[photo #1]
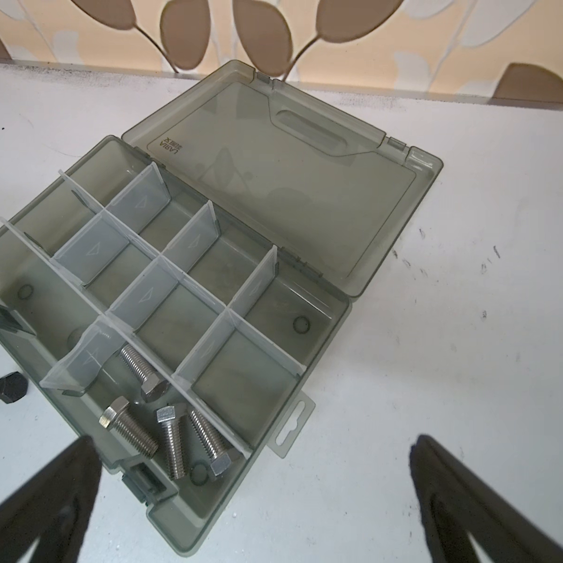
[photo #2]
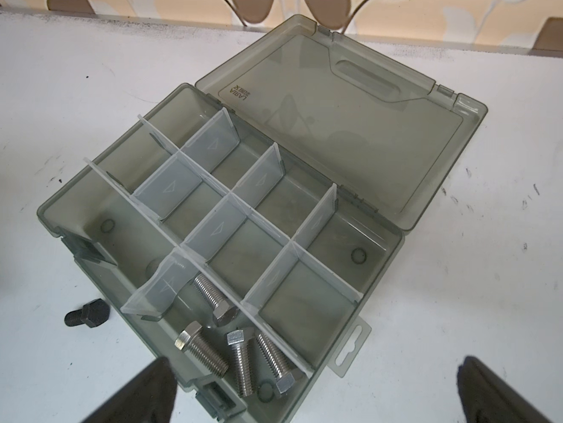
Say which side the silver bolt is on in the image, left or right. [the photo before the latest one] Left.
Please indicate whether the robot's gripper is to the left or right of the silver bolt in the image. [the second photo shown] Right.
